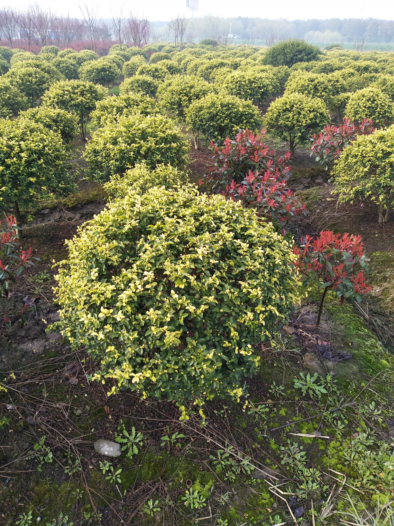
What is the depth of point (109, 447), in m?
3.15
